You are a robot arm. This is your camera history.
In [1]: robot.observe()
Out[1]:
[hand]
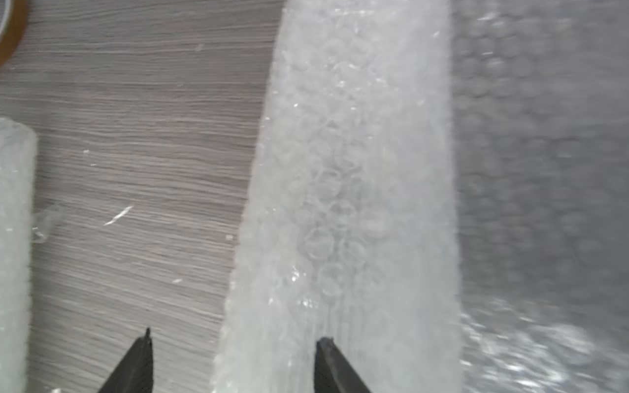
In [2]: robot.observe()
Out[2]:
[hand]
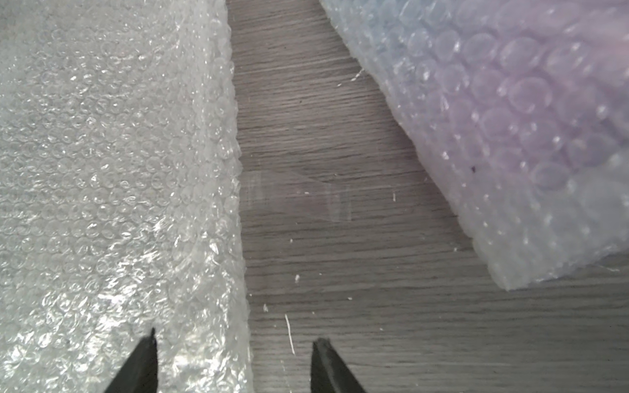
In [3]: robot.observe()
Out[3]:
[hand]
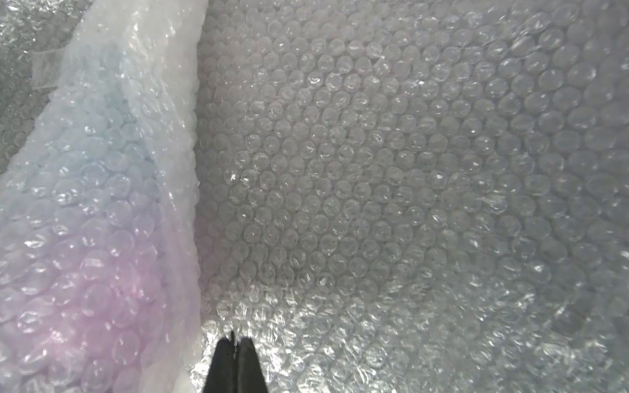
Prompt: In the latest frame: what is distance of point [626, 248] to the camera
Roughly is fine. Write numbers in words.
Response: eighteen centimetres

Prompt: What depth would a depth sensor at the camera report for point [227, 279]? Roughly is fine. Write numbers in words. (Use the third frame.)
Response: eighteen centimetres

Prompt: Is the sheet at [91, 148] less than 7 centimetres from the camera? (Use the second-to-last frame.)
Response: no

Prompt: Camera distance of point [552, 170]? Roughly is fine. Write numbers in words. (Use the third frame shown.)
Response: eighteen centimetres

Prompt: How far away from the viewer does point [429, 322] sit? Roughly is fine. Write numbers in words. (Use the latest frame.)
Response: eighteen centimetres

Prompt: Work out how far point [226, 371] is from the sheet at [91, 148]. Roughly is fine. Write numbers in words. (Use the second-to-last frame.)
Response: fourteen centimetres

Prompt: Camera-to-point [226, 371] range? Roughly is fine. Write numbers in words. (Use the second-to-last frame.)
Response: sixteen centimetres

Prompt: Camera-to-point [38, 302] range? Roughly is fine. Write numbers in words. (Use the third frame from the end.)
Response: twenty-one centimetres

